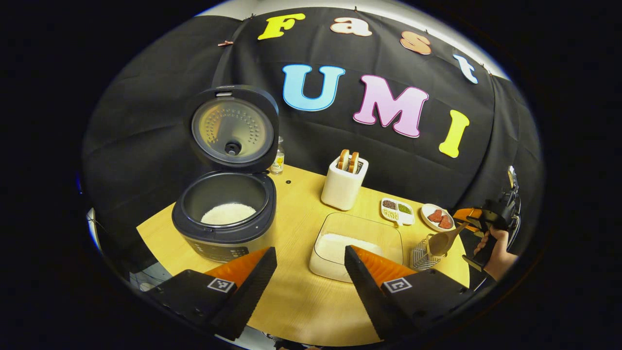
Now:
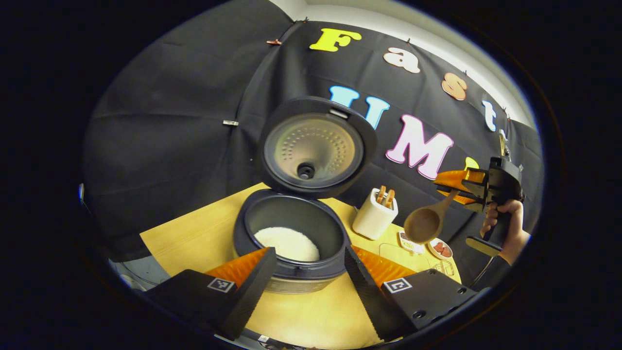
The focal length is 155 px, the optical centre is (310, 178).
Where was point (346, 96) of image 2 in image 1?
[299, 72]
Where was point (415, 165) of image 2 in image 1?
[389, 123]
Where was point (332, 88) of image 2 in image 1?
[285, 68]
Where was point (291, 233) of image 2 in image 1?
[241, 207]
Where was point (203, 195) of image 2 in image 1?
hidden
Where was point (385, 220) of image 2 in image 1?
[352, 186]
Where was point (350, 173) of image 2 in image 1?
[270, 142]
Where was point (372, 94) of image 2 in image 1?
[325, 63]
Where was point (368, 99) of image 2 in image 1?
[322, 69]
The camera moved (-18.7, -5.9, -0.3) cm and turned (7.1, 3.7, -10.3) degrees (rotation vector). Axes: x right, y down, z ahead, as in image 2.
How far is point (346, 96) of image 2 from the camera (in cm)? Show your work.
Same point in image 1: (299, 72)
Lens distortion: too large to triangulate
Estimated depth: about 71.1 cm
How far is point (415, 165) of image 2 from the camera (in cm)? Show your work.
Same point in image 1: (389, 123)
Lens distortion: too large to triangulate
Estimated depth: about 69.7 cm
